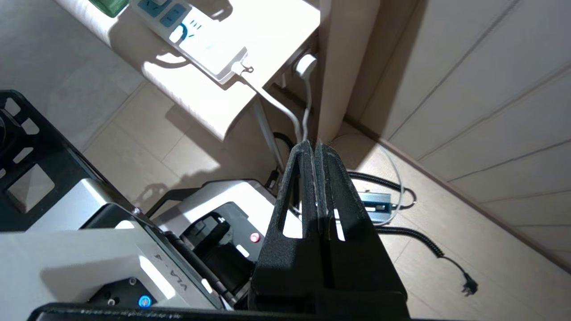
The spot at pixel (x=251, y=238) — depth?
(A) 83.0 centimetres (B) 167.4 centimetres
A
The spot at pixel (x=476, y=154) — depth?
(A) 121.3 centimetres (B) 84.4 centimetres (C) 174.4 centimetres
B
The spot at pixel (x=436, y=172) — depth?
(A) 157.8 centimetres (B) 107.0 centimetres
B
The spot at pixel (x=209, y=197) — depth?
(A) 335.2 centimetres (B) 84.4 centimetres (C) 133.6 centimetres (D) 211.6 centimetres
B
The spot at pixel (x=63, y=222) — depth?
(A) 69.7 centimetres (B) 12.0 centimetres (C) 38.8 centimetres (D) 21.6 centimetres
C
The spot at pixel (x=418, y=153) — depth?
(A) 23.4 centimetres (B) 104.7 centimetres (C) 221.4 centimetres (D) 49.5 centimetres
B
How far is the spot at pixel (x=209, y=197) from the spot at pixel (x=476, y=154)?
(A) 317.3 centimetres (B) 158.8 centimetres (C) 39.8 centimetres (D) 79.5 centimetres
D
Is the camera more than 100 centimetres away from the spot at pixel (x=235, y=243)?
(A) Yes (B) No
B
